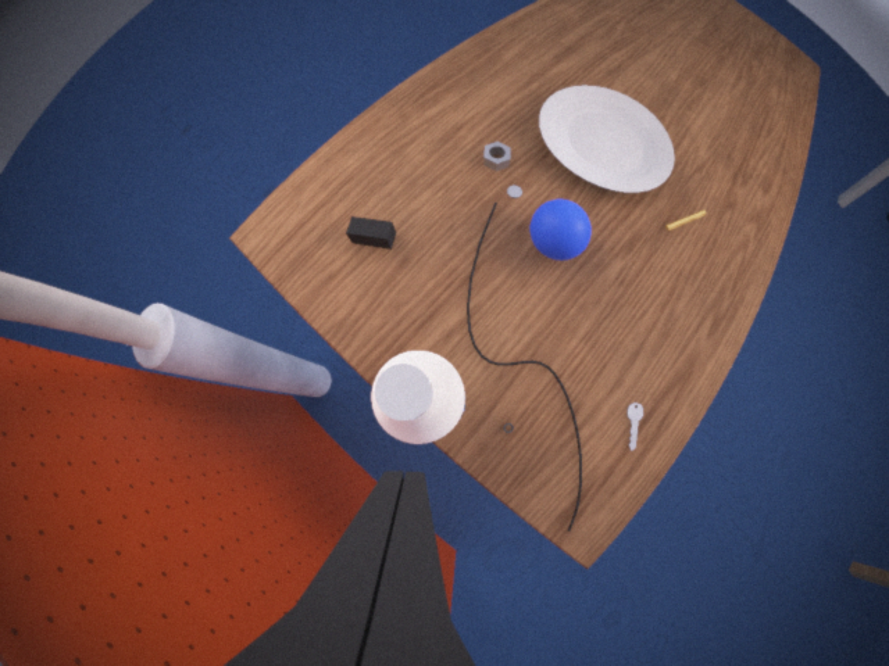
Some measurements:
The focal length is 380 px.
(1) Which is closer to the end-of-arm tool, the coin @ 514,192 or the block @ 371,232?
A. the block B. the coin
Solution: A.
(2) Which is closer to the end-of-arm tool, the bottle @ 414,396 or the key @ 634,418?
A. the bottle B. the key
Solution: A.
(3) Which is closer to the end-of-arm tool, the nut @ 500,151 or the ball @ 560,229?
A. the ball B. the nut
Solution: A.
